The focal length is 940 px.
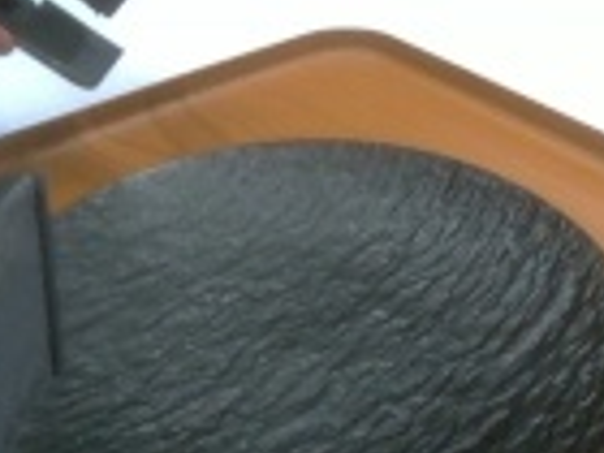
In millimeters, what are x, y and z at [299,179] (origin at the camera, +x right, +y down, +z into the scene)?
(-1, -19, 363)

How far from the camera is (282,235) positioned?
0.337 meters

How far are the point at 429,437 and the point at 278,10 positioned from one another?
33.6 centimetres

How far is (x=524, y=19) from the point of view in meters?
0.518

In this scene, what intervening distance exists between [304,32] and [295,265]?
0.746 feet

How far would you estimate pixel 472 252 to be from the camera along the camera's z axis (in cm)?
32.2

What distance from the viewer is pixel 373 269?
32.1 cm

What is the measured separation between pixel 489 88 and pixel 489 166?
0.187 feet

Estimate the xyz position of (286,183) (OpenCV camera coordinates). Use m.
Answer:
(-0.006, -0.017, 0.362)

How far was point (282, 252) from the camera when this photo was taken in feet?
1.085

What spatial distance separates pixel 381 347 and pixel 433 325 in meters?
0.019

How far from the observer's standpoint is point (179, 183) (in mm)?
364

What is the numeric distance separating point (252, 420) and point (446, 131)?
189 mm

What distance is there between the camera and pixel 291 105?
438mm

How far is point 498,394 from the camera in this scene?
0.271 metres

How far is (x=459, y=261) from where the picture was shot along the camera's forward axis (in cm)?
31.8

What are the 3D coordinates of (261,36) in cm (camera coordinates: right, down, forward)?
(-2.2, -10.5, 51.0)

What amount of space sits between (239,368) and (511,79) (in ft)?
0.788
